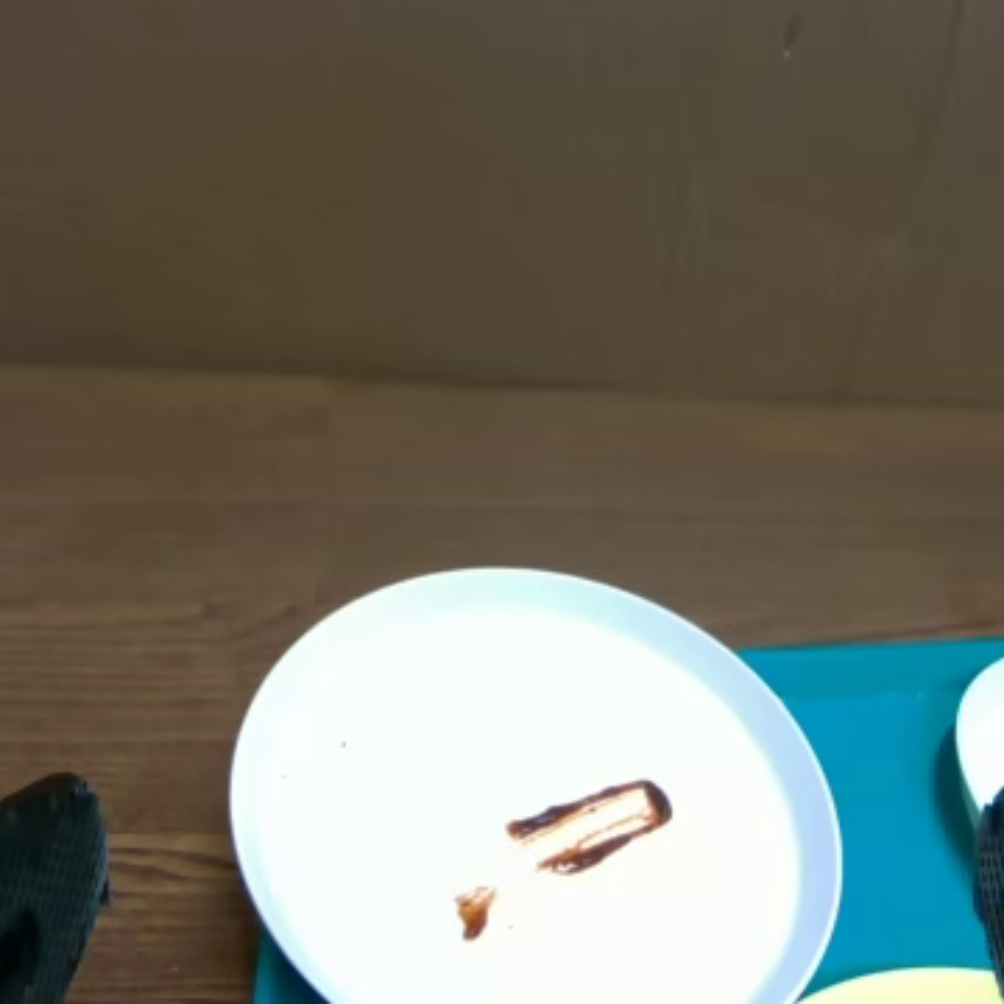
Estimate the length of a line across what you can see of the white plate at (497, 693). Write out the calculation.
True span ≈ 18.1 cm
Edge pixels: (232, 786), (826, 786)
Span in pixels = 826 − 232 = 594 px
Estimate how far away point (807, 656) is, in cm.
37.2
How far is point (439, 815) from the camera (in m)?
0.276
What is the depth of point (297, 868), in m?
0.246
